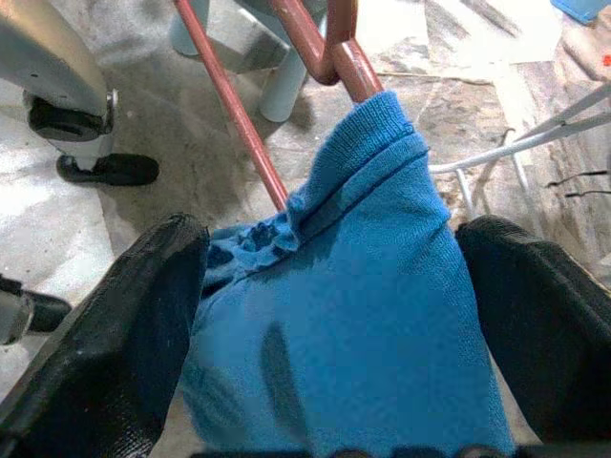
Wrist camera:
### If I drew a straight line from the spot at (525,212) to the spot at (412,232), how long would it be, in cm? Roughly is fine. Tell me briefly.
The 3D distance between the spot at (525,212) and the spot at (412,232) comes to 126 centimeters.

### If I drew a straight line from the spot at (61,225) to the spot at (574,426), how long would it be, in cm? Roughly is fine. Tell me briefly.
The 3D distance between the spot at (61,225) and the spot at (574,426) comes to 84 centimeters.

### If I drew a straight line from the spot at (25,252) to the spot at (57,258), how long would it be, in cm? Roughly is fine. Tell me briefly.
The 3D distance between the spot at (25,252) and the spot at (57,258) comes to 5 centimeters.

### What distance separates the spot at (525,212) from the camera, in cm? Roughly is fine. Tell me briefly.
In camera coordinates, the spot at (525,212) has a depth of 117 centimeters.

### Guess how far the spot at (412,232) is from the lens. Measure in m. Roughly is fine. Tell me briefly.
Measured from the camera, the spot at (412,232) is 0.09 meters away.

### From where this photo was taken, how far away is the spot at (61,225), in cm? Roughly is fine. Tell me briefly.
From the viewpoint of this photo, the spot at (61,225) is 74 centimeters away.

